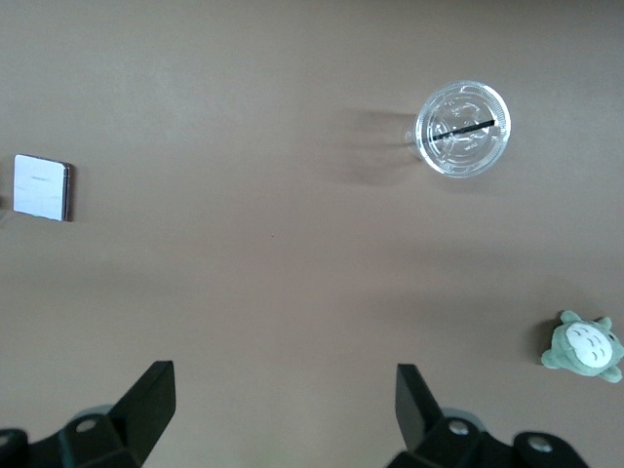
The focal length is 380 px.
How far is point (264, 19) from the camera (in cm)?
50.7
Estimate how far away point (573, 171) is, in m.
0.536
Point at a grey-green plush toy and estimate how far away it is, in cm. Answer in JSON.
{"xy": [586, 348], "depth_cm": 52.3}
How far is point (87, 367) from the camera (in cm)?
62.1
